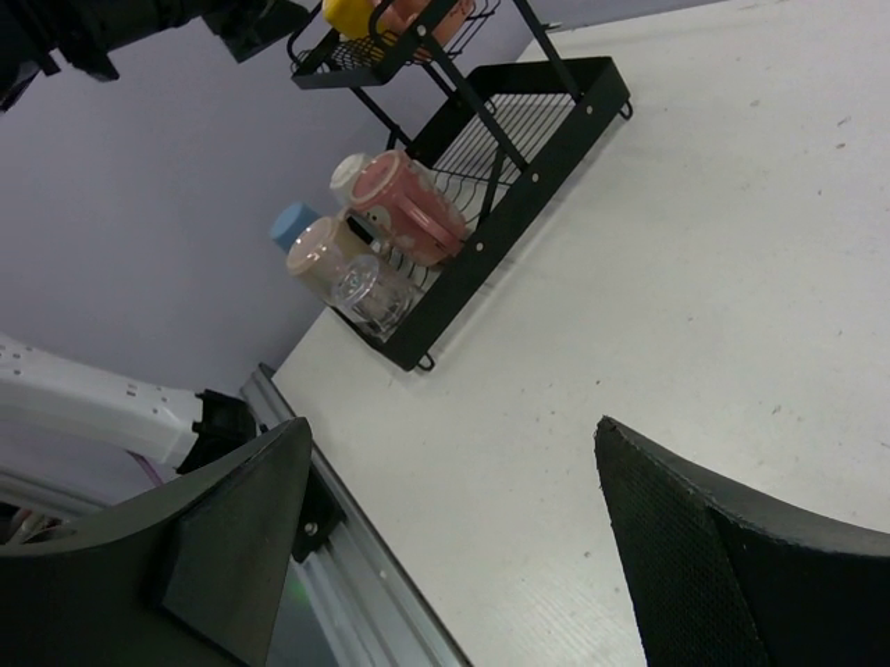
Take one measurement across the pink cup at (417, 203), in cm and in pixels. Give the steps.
Actual span ≈ 7.7 cm
Edges: (386, 236), (434, 186)
Span in pixels = √((434 - 386)² + (236 - 186)²) = 69 px
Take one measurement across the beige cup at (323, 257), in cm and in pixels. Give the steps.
Actual span ≈ 7.9 cm
Edges: (303, 282), (348, 230)
Span in pixels = √((348 - 303)² + (282 - 230)²) = 69 px
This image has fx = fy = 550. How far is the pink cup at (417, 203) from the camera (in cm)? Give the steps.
Depth = focal length × actual span / span in pixels = 550 × 7.7 / 69 = 61.4 cm
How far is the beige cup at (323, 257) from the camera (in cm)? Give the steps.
Depth = focal length × actual span / span in pixels = 550 × 7.9 / 69 = 63.0 cm
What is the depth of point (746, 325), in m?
0.396
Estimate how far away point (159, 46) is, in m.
0.667
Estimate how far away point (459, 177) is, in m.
0.747
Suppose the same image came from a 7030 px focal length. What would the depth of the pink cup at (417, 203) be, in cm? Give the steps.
Depth = focal length × actual span / span in pixels = 7030 × 7.7 / 69 = 784.5 cm
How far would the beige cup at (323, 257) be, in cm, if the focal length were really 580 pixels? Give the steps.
Depth = focal length × actual span / span in pixels = 580 × 7.9 / 69 = 66.4 cm
